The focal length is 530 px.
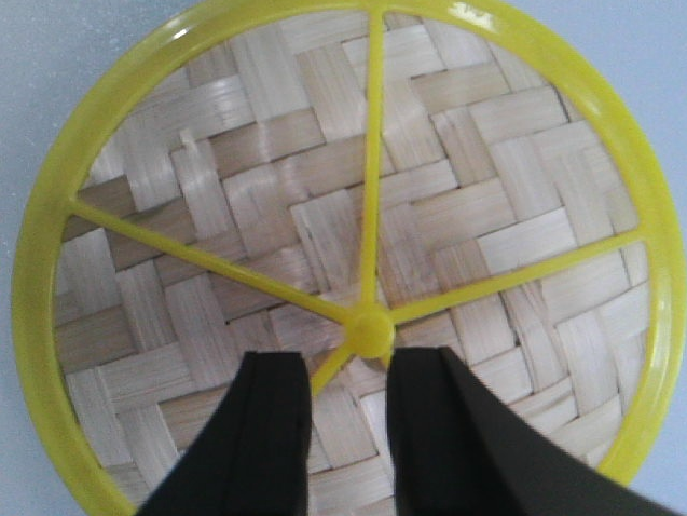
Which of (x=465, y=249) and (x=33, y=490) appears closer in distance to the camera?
(x=465, y=249)

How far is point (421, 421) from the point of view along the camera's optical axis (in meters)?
0.096

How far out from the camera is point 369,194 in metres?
0.155

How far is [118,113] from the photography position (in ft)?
0.530

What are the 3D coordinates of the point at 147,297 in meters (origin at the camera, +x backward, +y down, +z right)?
(-0.159, 0.012, -0.058)

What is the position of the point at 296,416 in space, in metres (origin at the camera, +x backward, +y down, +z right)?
(-0.087, 0.026, -0.008)

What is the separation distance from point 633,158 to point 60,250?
0.184 meters

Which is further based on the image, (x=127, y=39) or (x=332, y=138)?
(x=127, y=39)

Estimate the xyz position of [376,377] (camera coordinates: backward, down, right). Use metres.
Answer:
(-0.155, 0.035, 0.010)

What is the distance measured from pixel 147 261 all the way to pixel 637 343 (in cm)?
15.8

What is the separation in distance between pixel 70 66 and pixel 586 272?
183mm

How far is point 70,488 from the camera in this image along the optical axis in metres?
0.171

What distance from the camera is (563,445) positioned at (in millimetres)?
174

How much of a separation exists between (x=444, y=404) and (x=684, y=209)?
0.512 feet

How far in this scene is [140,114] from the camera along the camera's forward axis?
161 millimetres

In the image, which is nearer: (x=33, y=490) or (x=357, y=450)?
(x=357, y=450)

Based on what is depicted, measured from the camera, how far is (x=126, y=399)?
0.163 meters

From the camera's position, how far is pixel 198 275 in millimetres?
156

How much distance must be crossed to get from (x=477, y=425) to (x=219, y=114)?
0.117 metres

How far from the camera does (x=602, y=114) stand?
173 millimetres

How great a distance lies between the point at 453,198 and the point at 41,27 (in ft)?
0.487
